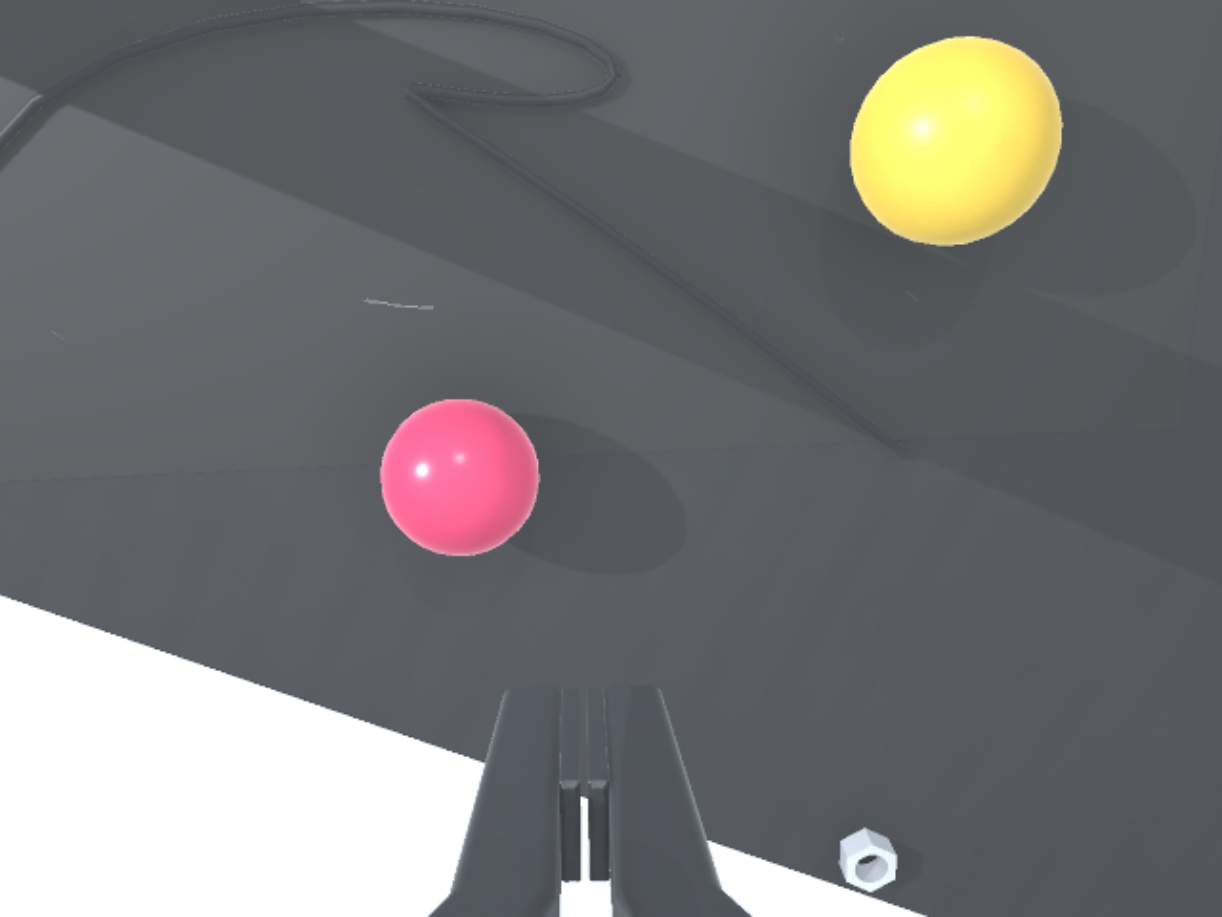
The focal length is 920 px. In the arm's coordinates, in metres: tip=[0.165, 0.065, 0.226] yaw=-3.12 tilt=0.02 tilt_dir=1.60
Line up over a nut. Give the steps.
Nut: at (873, 870)
Spot straight below the gripper: (576, 351)
Error right in the image ≈ 0.117 m
Error up in the image ≈ -0.210 m
Image right, in the arm's axes = (cos(yaw), sin(yaw)) = (cos(-3.12), sin(-3.12)) = (-1.000, -0.022)
Image up, in the arm's axes = (-sin(yaw), cos(yaw)) = (0.022, -1.000)
Move = error right × image right + error up × image up = 0.117 × (-1.000, -0.022) + (-0.210) × (0.022, -1.000) = (-0.122, 0.207) m
New position = tip + move = (0.165, 0.065) + (-0.122, 0.207) = (0.043, 0.272) m
Length of the move = √((-0.122)² + 0.207²) = 0.240 m
Lined up before moving (within 0.02 m)? 0.240 ≥ 0.02, so no
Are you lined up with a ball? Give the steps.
Ball: at (459, 476)
Spot straight below the gripper: (576, 351)
Error right in the image ≈ -0.035 m
Error up in the image ≈ -0.028 m
Image right, in the arm's axes = (cos(yaw), sin(yaw)) = (cos(-3.12), sin(-3.12)) = (-1.000, -0.022)
Image up, in the arm's axes = (-sin(yaw), cos(yaw)) = (0.022, -1.000)
Move = error right × image right + error up × image up = -0.035 × (-1.000, -0.022) + (-0.028) × (0.022, -1.000) = (0.034, 0.029) m
New position = tip + move = (0.165, 0.065) + (0.034, 0.029) = (0.199, 0.094) m
Length of the move = √(0.034² + 0.029²) = 0.045 m
Lined up (within 0.02 m)? 0.045 ≥ 0.02, so no
